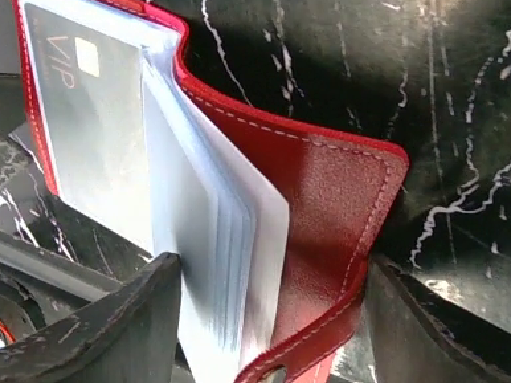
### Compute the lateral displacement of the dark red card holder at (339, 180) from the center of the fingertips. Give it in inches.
0.6 to the right

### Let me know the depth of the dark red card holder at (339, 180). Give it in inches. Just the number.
5.1

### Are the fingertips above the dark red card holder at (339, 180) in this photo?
no

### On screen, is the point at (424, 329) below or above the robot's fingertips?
below

